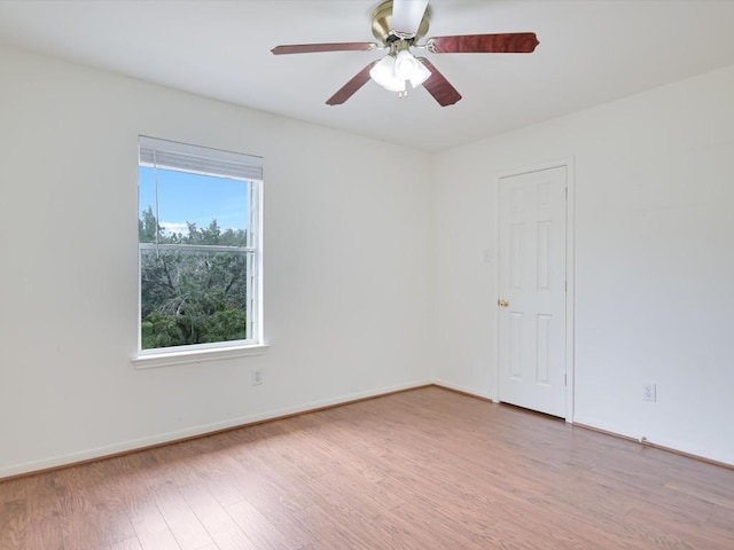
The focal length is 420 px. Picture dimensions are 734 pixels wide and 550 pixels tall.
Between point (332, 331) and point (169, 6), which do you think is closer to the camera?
point (169, 6)

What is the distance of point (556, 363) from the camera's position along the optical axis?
352 cm

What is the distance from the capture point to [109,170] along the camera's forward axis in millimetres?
2762

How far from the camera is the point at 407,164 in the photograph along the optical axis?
4430 mm

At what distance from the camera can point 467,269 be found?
169 inches

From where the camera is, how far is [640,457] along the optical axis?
2.77 metres

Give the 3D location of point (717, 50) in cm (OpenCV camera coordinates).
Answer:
(201, -129, 244)

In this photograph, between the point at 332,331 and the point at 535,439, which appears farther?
the point at 332,331

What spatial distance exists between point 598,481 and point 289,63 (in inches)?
122

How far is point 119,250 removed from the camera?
2795mm

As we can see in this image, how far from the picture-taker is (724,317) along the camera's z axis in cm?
267

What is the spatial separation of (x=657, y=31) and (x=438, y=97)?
1.17 m

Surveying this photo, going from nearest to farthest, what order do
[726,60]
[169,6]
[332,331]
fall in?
1. [169,6]
2. [726,60]
3. [332,331]

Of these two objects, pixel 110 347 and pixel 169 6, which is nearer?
pixel 169 6

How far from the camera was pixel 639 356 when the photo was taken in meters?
3.04

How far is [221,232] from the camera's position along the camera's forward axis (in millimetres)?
3326

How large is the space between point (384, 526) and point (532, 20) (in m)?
2.61

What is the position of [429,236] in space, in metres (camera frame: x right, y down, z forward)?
(0.68, -0.42, 4.63)

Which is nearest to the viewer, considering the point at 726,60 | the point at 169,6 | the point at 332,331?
the point at 169,6

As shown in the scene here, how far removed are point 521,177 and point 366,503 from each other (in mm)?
2951

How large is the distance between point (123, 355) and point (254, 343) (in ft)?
3.11

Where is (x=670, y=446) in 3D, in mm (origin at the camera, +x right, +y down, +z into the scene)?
(2052, 1160, 2869)

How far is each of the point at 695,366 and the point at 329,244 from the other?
2836 millimetres
